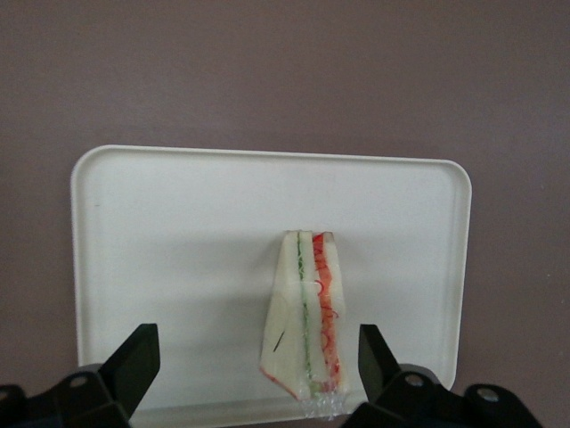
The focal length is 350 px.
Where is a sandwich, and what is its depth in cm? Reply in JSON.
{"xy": [306, 330], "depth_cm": 28.3}
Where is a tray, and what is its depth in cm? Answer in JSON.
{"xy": [179, 232], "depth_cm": 30.8}
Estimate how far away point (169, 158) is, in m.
0.299
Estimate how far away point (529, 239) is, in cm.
37.6
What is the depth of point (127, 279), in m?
0.304
